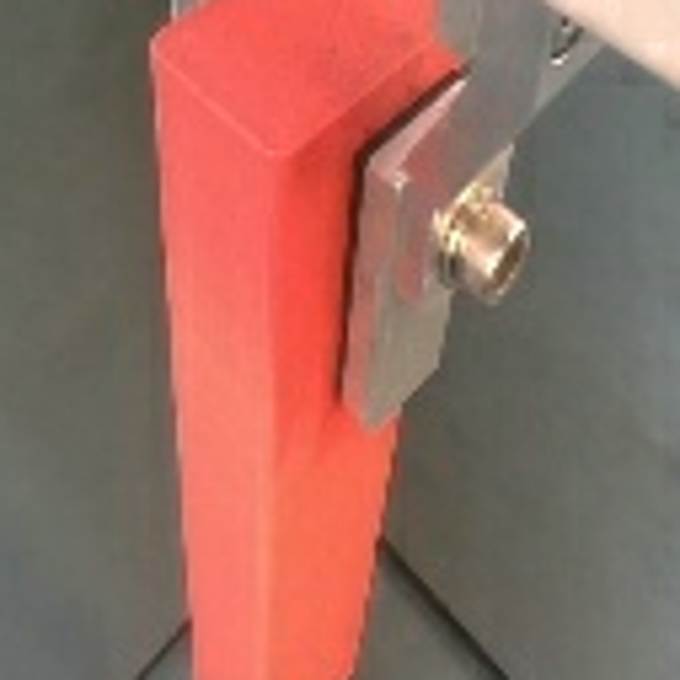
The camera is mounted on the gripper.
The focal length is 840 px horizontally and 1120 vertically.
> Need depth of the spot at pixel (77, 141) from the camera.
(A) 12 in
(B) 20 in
(A) 12 in
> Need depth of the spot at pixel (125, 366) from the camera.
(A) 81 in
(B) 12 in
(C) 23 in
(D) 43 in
(B) 12 in
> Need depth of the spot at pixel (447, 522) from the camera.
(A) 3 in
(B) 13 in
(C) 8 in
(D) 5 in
(B) 13 in
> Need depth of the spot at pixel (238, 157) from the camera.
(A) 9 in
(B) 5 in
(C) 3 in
(B) 5 in
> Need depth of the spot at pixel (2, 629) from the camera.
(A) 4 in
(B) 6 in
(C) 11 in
(C) 11 in
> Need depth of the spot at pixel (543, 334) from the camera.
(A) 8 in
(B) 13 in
(B) 13 in
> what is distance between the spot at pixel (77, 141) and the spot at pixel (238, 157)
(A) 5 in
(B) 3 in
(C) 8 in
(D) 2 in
(C) 8 in
